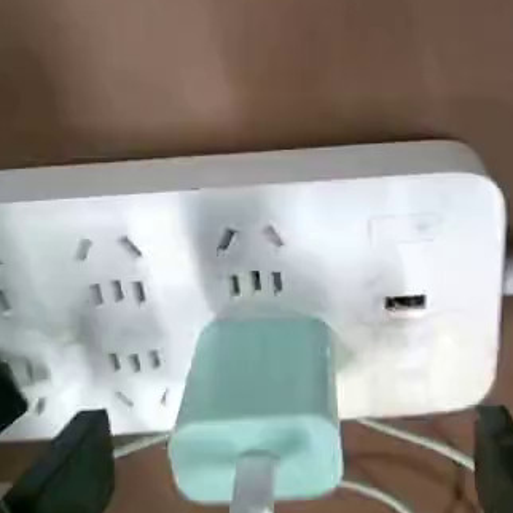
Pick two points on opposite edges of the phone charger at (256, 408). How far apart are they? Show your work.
Physical size ≈ 3.9 cm
Edge pixels: (180, 412), (336, 404)
Size in pixels = √((336 − 180)² + (412 − 404)²) = 156 px
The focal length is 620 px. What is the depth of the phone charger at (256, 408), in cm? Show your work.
Depth = focal length × physical size ÷ size in pixels = 620 × 3.9 ÷ 156 = 15.5 cm
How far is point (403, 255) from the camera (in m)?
0.179
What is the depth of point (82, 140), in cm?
18.9
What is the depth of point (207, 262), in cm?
17.7
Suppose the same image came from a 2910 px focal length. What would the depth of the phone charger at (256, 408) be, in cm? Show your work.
Depth = focal length × physical size ÷ size in pixels = 2910 × 3.9 ÷ 156 = 72.8 cm
